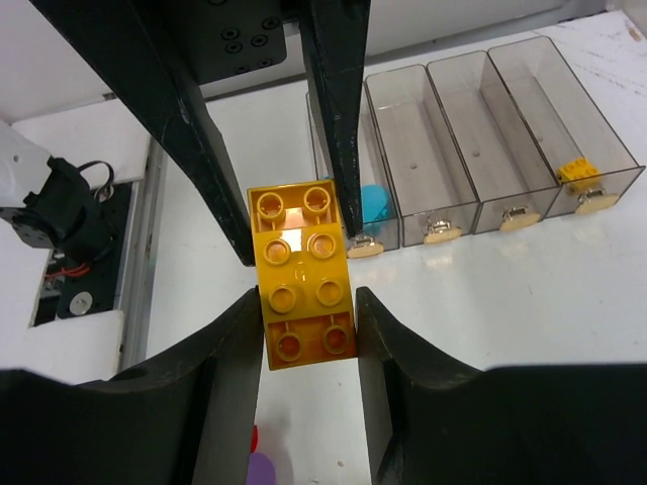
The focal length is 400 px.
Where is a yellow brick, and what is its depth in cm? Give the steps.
Pixel: (301, 268)
Endpoints: (291, 185), (314, 362)
Size in pixels = √((314 − 291)² + (362 − 185)²) = 178 px
Actual size ≈ 6.4 cm
Depth = focal length × actual size ÷ size in pixels = 400 × 6.4 ÷ 178 = 14.4 cm
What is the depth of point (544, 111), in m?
0.512
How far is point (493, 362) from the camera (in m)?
0.381
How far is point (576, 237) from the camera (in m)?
0.425
